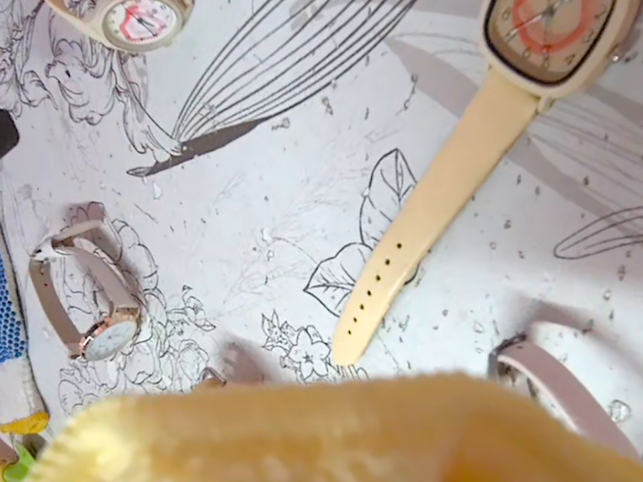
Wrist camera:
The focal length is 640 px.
* **point-to-point distance the spot at (247, 191)–the flat watch @ (551, 8):** 13.1 centimetres.
* **the flat watch @ (551, 8) camera distance:** 15.9 centimetres.
* **closer one (the spot at (265, 71), the spot at (543, 170)):** The spot at (543, 170).
* **depth to the spot at (201, 2):** 25.0 centimetres.
* **distance the spot at (265, 71) to the spot at (223, 257):** 7.6 centimetres.
* **the spot at (223, 257) observed depth:** 27.2 centimetres.
* **lens-to-spot at (247, 191) distance:** 25.3 centimetres.
* **camera-nearest of the spot at (310, 148) and the spot at (165, 256):** The spot at (310, 148).
